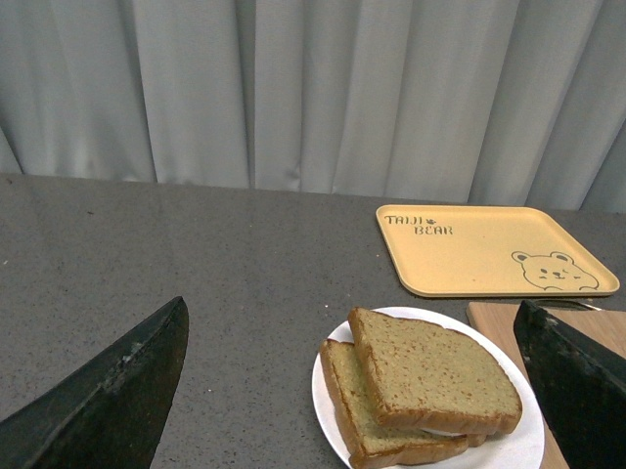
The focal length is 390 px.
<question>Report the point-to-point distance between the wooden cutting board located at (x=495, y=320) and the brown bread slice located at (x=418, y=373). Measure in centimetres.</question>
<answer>19.3 centimeters</answer>
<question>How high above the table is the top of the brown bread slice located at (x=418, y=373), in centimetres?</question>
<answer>8.3 centimeters</answer>
